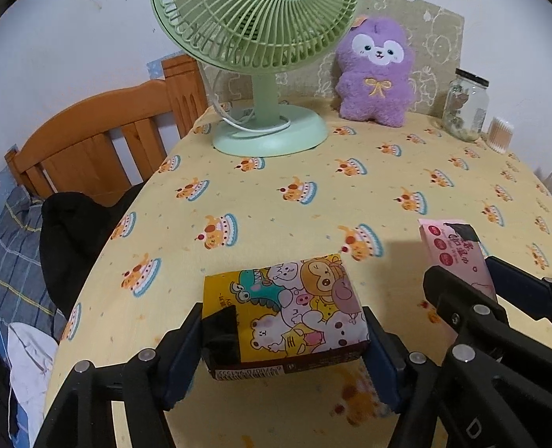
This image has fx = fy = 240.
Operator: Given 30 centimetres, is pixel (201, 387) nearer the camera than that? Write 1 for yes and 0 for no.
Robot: 1
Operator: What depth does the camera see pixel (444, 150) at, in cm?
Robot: 31
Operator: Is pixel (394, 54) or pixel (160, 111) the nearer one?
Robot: pixel (394, 54)
